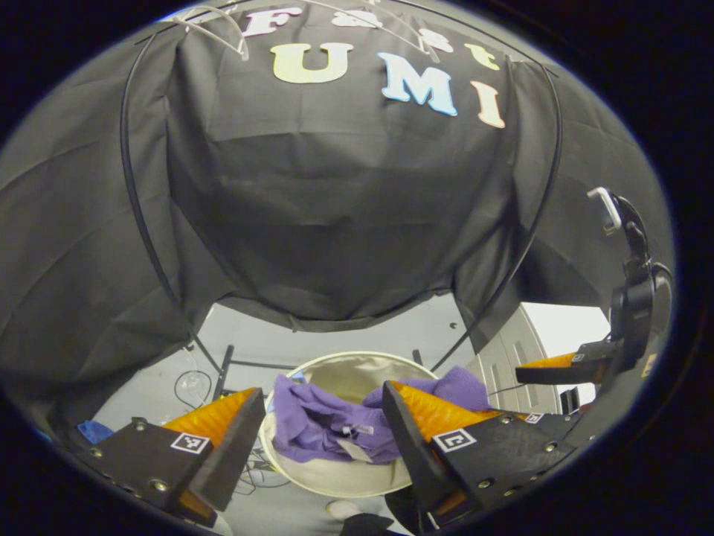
[request] What's the camera depth reading for the spot at pixel (437,342) (cm)?
[reply] 117.4
[request] camera distance: the spot at pixel (219,313) less than the spot at pixel (372,200)? Reply YES or NO.
[reply] NO.
[request] How far off is the spot at pixel (144,132) from whoever took this picture (cm)?
[reply] 48.1
[request] How do the spot at pixel (251,342) and the spot at pixel (208,394) compare, which is closer to the camera?
[reply] spot at pixel (208,394)
[request] Give me the direct distance from the spot at pixel (219,313) to the spot at pixel (372,200). (Unit: cm)
[reply] 97.7
[request] In the actual world, the spot at pixel (208,394) is how far from the spot at pixel (200,220) (cm)?
[reply] 87.4
[request] does the spot at pixel (200,220) sit further than 30 cm away from the lens
Reply YES or NO.
[reply] YES.
